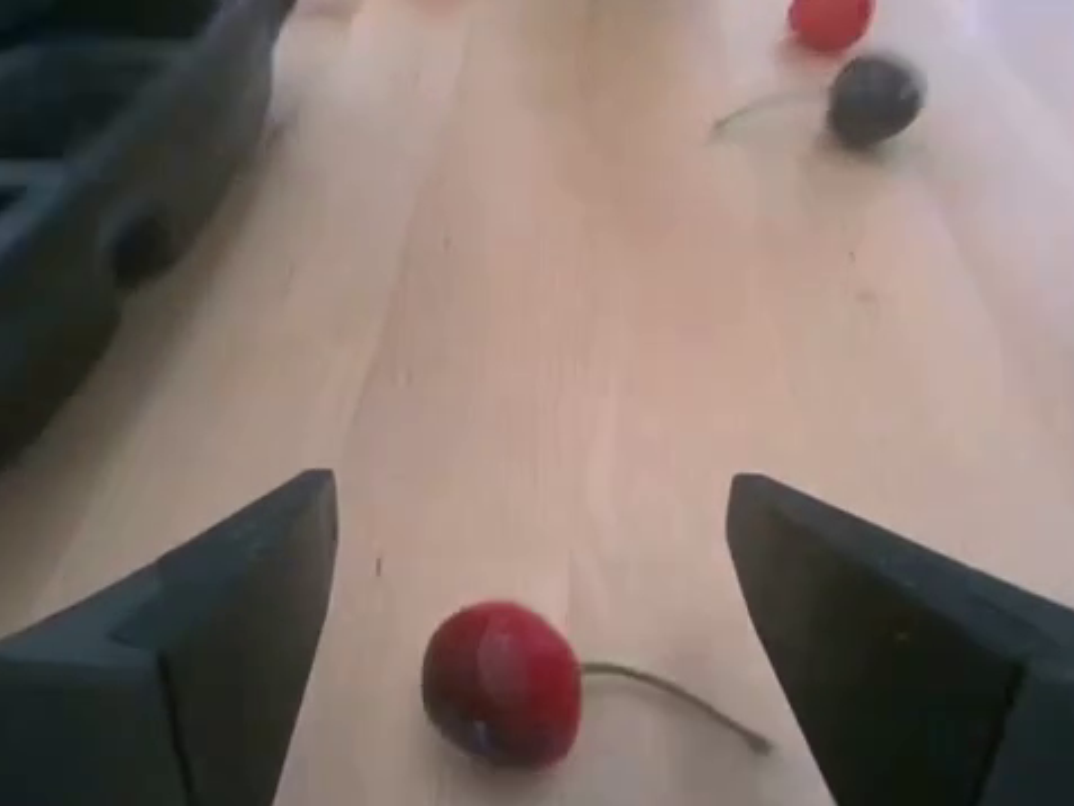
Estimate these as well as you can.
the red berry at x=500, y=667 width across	2.3 cm
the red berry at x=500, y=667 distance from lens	10.1 cm
